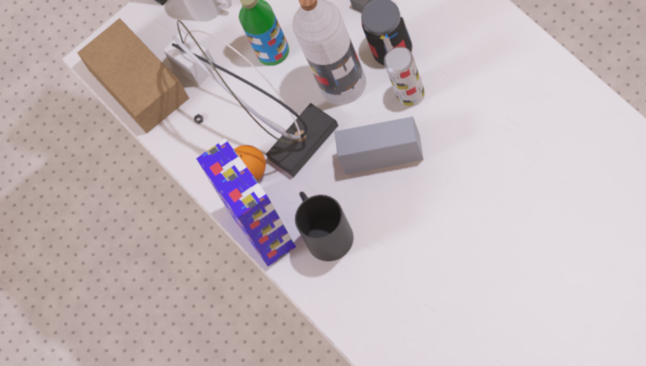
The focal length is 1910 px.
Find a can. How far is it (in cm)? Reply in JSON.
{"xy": [404, 76], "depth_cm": 340.1}
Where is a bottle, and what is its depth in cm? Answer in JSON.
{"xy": [263, 32], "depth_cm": 349.3}
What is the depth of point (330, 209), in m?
3.399
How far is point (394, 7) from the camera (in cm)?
344.8
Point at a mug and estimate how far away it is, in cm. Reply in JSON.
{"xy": [324, 227], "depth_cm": 343.0}
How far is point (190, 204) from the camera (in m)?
4.478
